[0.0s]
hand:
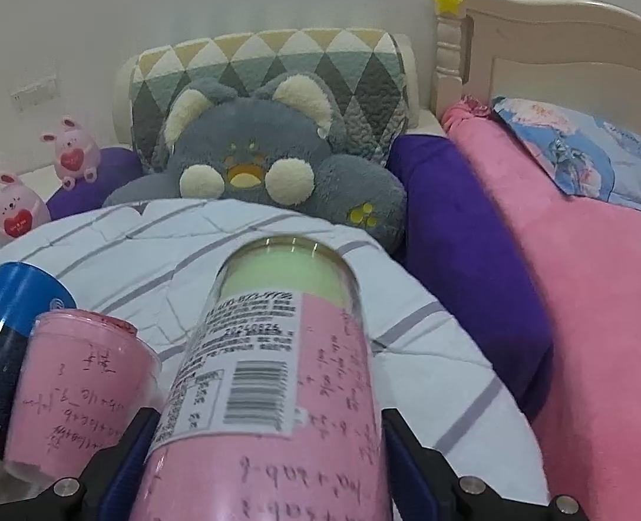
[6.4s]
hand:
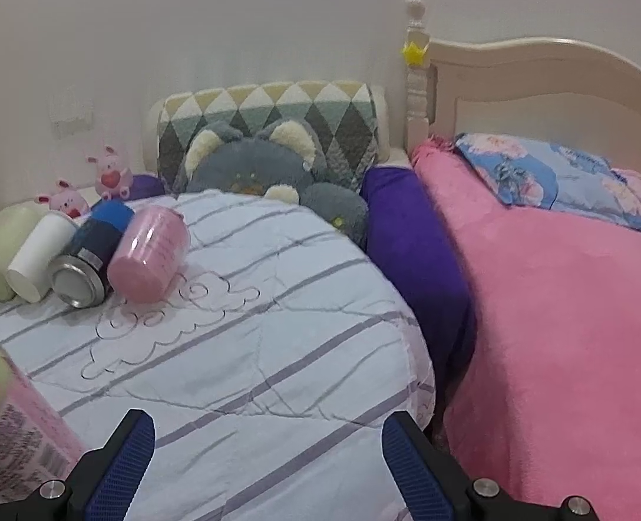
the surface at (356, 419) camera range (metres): 0.197
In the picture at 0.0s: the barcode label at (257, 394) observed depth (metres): 0.080
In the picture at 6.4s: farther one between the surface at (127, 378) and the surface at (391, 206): surface at (391, 206)
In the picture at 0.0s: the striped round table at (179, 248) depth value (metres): 0.242
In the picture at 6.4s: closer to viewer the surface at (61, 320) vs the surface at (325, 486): surface at (325, 486)
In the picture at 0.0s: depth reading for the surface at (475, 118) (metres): 0.847
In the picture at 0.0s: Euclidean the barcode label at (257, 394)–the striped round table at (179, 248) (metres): 0.187
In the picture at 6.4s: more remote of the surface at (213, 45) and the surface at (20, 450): surface at (213, 45)
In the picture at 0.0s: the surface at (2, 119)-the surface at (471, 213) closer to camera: surface at (471, 213)
